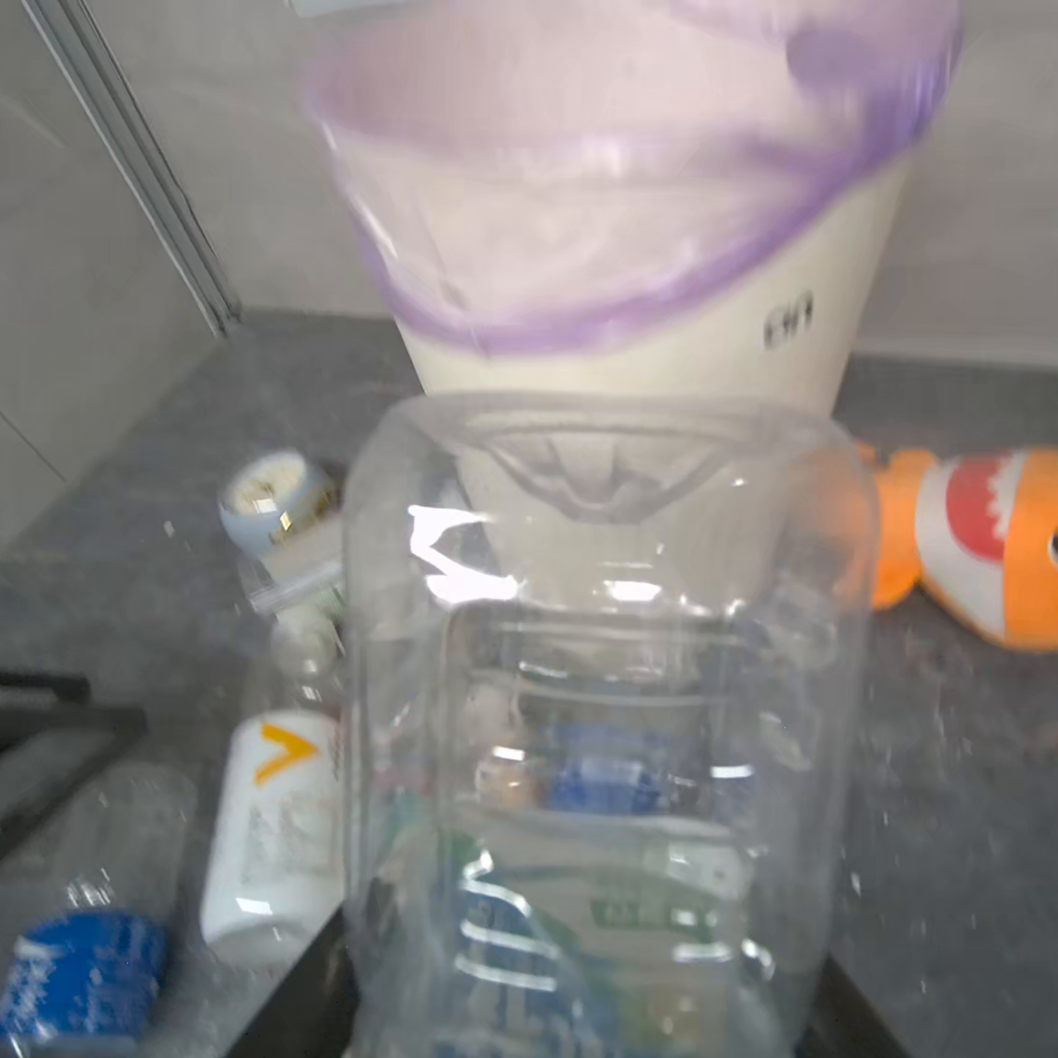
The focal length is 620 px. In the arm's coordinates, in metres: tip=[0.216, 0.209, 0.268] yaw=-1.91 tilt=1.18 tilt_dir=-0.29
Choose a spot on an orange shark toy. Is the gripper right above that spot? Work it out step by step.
Orange shark toy: pixel (1026, 535)
Where the gripper would land: (634, 1048)
Offset right in the picture ≈ 0.230 m
Offset up in the picture ≈ 0.198 m
Picture right, in the arm's axes = (cos(yaw), sin(yaw)) = (cos(-1.91), sin(-1.91)) = (-0.333, -0.943)
Picture up, in the arm's axes = (-sin(yaw), cos(yaw)) = (0.943, -0.333)
Move = offset right × picture right + offset up × picture up = 0.230 × (-0.333, -0.943) + 0.198 × (0.943, -0.333) = (0.110, -0.283) m
Goal = tip + move = (0.216, 0.209) + (0.110, -0.283) = (0.326, -0.074) m
Distance to move = √(0.110² + (-0.283)²) = 0.304 m
Lined up (within 0.02 m)? 0.304 ≥ 0.02, so no
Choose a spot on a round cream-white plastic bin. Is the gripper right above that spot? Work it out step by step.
Round cream-white plastic bin: pixel (768, 339)
Where the gripper would land: (634, 1048)
Offset right in the picture ≈ 0.074 m
Offset up in the picture ≈ 0.186 m
Picture right, in the arm's axes = (cos(yaw), sin(yaw)) = (cos(-1.91), sin(-1.91)) = (-0.333, -0.943)
Picture up, in the arm's axes = (-sin(yaw), cos(yaw)) = (0.943, -0.333)
Move = offset right × picture right + offset up × picture up = 0.074 × (-0.333, -0.943) + 0.186 × (0.943, -0.333) = (0.151, -0.132) m
Goal = tip + move = (0.216, 0.209) + (0.151, -0.132) = (0.367, 0.077) m
Distance to move = √(0.151² + (-0.132)²) = 0.201 m
Lined up (within 0.02 m)? 0.201 ≥ 0.02, so no
